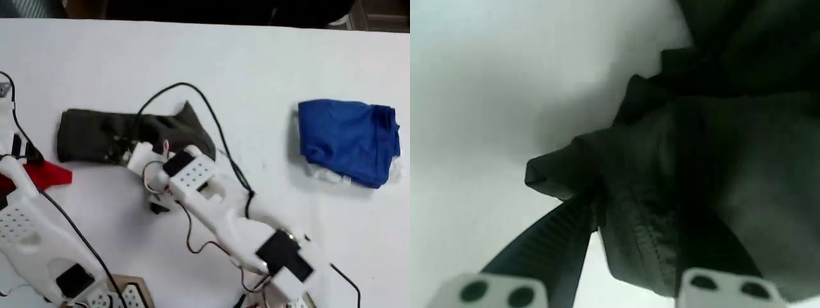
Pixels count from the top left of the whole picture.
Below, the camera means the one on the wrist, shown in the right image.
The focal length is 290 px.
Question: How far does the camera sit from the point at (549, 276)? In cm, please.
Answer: About 8.2 centimetres

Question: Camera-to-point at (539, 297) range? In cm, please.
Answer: About 7.0 centimetres

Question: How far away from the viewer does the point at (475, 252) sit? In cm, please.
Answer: About 16.7 centimetres

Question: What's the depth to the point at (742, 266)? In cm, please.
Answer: About 8.5 centimetres

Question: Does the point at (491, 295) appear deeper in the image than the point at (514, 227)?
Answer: No

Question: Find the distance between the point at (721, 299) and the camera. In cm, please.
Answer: About 7.1 centimetres

